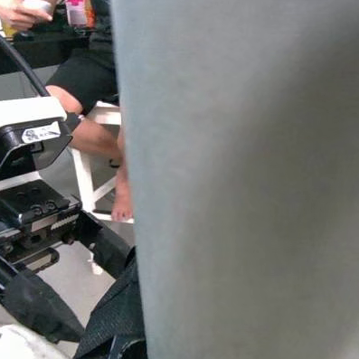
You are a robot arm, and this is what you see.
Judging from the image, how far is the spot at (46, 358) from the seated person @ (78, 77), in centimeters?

84.4 centimeters

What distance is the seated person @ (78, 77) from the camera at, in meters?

1.001 meters

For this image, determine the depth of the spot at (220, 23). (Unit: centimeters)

4.2 centimeters

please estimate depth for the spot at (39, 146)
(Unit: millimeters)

230 millimeters

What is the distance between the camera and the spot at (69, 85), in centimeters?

98.6 centimeters

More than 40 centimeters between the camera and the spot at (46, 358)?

No

